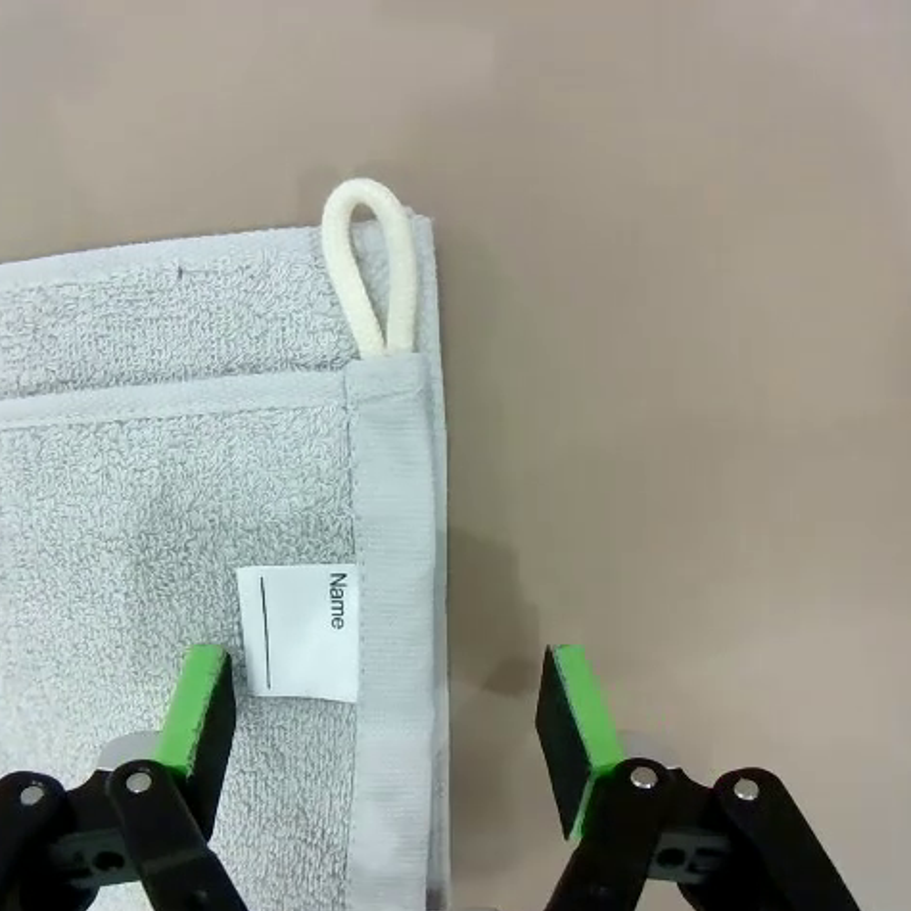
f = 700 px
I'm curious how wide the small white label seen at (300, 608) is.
2.6 cm
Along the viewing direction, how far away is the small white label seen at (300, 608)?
15.0 cm
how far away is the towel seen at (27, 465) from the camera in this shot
15.5 cm
